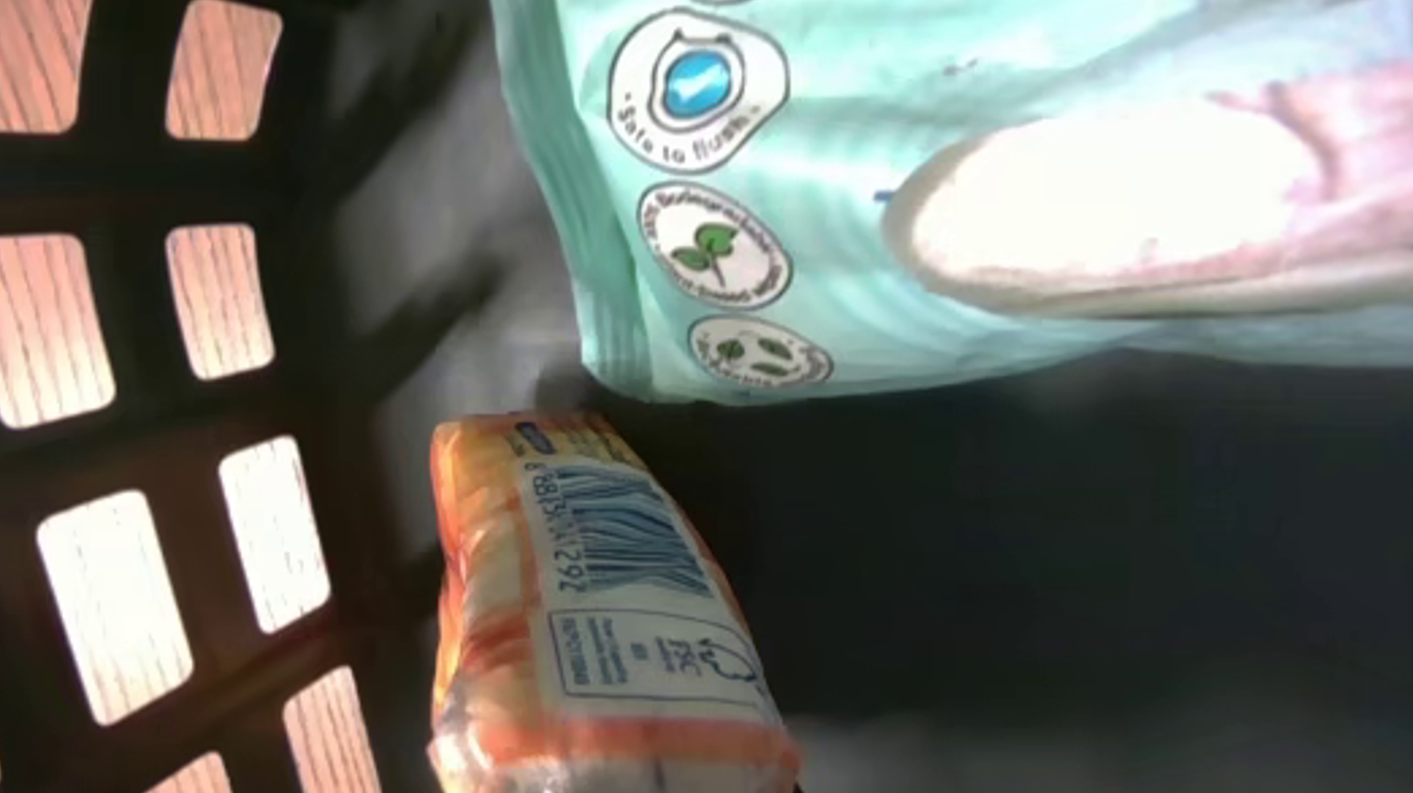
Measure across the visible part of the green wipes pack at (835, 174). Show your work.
Physical size ≈ 5.9 cm
Edge pixels: (537, 174), (1327, 174)
Size in pixels = 1327 − 537 = 790 px
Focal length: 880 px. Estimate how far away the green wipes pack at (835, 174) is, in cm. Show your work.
Depth = focal length × physical size / size in pixels = 880 × 5.9 / 790 = 6.6 cm
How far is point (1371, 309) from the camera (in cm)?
6.0
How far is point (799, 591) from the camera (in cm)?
11.8
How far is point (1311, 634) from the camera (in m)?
0.096
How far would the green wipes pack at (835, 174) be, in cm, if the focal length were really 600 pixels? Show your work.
Depth = focal length × physical size / size in pixels = 600 × 5.9 / 790 = 4.5 cm
